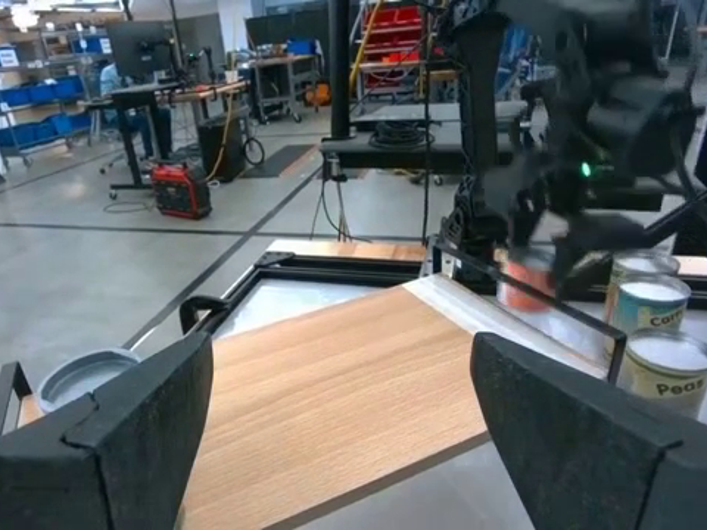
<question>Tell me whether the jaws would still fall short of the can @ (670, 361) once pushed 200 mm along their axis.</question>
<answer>yes</answer>
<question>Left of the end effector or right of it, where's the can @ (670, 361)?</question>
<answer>right</answer>
